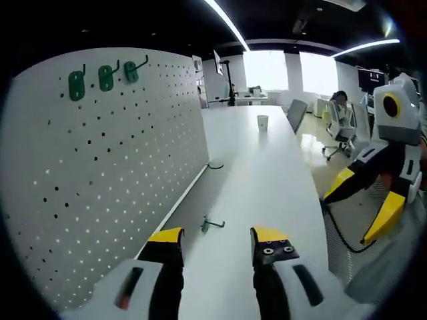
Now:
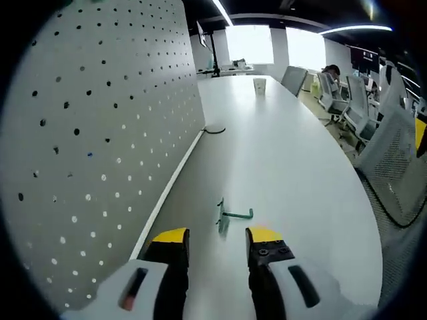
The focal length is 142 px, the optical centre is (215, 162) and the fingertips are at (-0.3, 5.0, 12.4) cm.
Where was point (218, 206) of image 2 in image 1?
[204, 217]
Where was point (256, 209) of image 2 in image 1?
[228, 222]
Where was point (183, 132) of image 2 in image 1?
[183, 164]
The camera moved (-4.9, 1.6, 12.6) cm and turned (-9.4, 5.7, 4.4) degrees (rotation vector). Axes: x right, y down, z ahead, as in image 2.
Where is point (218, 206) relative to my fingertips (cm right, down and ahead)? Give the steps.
Match in image 1: (204, 217)
Lens distortion: too large to triangulate
Depth by eye ≈ 17.3 cm
Right of the camera = (x − centre x) × depth ÷ focal length = (218 − 215) × 17.3 ÷ 142 = 0.4 cm
Down from the camera = (y − centre y) × depth ÷ focal length = (206 − 162) × 17.3 ÷ 142 = 5.4 cm
From the fingertips = (right, down, depth) − fingertips = (0.4, 5.4, 17.3) − (-0.3, 5.0, 12.4) = (0.7, 0.4, 4.9) cm
Between the fingers? no
